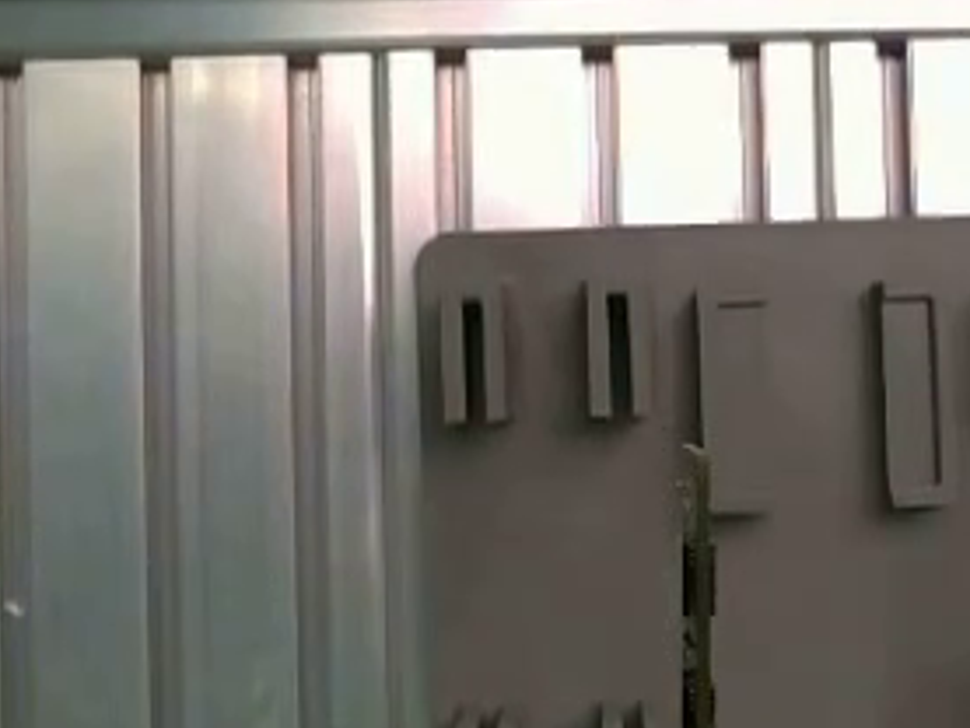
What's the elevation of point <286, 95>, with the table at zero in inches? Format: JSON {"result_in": 0.0}
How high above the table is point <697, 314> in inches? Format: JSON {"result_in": 0.7}
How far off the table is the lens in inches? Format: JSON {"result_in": 14.5}
